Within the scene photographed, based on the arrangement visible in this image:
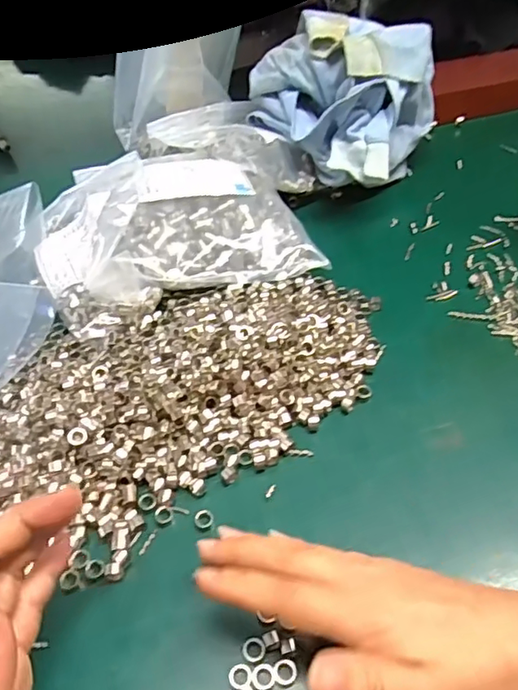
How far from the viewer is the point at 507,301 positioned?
443 millimetres

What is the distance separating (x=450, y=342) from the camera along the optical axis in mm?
419

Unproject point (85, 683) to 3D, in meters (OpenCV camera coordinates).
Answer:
(-0.083, 0.162, 0.270)

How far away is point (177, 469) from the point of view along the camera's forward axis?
34.2 centimetres

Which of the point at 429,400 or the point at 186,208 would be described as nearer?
the point at 429,400

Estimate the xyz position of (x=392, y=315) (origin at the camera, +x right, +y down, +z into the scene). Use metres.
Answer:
(0.104, -0.023, 0.438)

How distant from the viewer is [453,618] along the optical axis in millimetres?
227

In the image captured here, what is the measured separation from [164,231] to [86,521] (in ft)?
0.790

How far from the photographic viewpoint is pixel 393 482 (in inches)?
13.35

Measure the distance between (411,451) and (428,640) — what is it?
146 mm

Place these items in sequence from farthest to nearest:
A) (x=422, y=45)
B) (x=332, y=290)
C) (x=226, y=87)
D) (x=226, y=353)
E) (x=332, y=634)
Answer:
(x=226, y=87)
(x=422, y=45)
(x=332, y=290)
(x=226, y=353)
(x=332, y=634)

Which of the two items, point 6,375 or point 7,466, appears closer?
point 7,466

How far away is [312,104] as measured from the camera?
0.549 metres

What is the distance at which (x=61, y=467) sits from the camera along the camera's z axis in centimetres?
33.4

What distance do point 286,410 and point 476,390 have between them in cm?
13.5

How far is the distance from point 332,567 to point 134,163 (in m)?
0.346

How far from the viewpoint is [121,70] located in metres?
0.552

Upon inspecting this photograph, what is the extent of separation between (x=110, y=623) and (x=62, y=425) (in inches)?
4.72

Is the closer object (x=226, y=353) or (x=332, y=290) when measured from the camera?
(x=226, y=353)

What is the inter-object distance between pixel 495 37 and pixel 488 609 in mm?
800

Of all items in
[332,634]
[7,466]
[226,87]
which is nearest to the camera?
[332,634]

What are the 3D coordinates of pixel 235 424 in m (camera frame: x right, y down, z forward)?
(-0.015, 0.050, 0.359)

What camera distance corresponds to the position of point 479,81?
0.665 m
